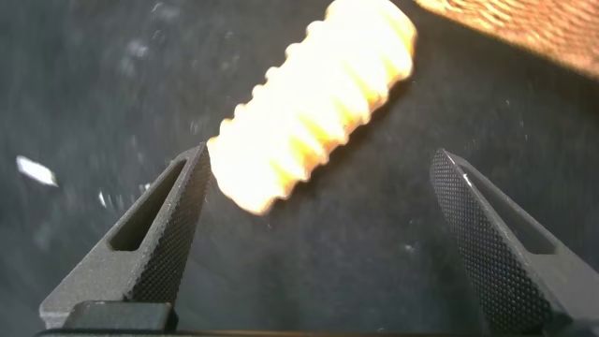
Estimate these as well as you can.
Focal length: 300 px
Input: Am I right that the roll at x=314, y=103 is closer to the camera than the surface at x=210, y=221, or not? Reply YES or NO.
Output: YES
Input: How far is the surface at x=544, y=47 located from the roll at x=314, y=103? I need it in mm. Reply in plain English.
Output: The surface at x=544, y=47 and the roll at x=314, y=103 sit about 143 mm from each other.
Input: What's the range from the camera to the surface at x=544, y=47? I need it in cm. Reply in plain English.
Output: The distance from the camera to the surface at x=544, y=47 is 17.8 cm.
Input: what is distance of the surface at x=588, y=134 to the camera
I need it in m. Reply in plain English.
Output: Seen from the camera, the surface at x=588, y=134 lies at a depth of 0.175 m.
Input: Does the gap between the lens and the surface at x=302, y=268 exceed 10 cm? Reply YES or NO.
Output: YES
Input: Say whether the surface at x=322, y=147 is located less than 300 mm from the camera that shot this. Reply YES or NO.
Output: YES
